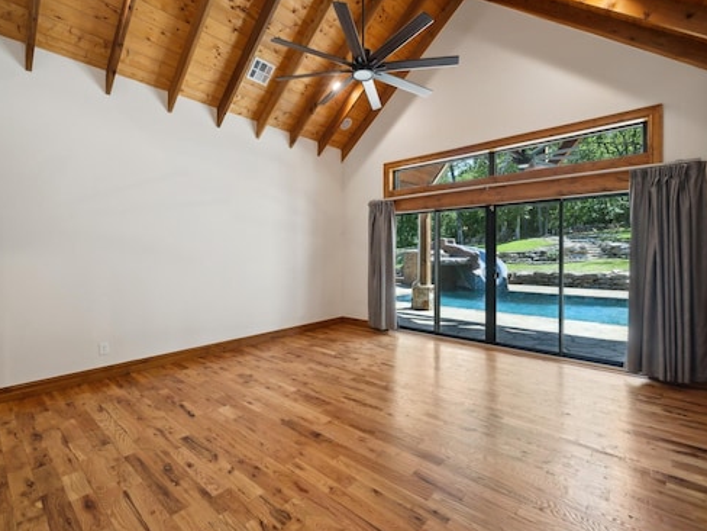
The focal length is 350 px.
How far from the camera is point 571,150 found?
4101 mm

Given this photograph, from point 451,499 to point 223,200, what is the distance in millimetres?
4379

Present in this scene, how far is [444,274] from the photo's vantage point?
5.46 meters

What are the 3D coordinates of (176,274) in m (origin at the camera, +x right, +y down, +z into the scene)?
(-2.25, 0.11, 4.53)

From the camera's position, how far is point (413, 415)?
2936 mm

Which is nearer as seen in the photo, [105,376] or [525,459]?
[525,459]

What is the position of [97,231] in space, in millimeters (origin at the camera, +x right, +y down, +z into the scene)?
(-2781, -382, 3886)

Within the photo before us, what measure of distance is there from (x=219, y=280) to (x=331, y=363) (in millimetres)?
1962

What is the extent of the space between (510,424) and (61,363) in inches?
169

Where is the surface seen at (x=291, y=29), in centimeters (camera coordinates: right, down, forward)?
(-76, -293, 424)

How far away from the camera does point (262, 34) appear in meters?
3.92

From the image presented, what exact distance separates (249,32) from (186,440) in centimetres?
433

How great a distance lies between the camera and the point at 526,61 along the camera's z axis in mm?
4311

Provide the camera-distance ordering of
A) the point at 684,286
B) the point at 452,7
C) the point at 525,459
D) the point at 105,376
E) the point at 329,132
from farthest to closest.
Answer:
the point at 329,132, the point at 452,7, the point at 105,376, the point at 684,286, the point at 525,459

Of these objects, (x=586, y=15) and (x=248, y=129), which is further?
(x=248, y=129)

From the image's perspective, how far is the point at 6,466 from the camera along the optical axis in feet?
7.80

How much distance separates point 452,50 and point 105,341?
5.89 m

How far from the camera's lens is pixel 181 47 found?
4021 millimetres

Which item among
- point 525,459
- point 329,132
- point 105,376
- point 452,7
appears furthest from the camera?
point 329,132

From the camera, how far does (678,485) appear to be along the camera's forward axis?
2.03 meters

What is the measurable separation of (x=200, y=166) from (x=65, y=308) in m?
2.22

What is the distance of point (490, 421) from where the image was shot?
2824mm

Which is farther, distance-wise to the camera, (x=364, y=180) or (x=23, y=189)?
(x=364, y=180)
